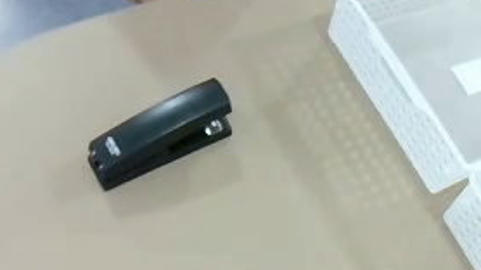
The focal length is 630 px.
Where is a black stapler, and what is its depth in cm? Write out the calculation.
Location: (185, 122)
Endpoints: (90, 164), (229, 103)
Span in pixels = √((229 − 90)² + (164 − 103)²) = 152 px
Real span ≈ 11.7 cm
Distance from the camera = focal length × real span ÷ span in pixels = 630 × 11.7 ÷ 152 = 48.5 cm
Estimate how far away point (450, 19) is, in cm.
66.0
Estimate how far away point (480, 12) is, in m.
0.680
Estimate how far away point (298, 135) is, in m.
0.548
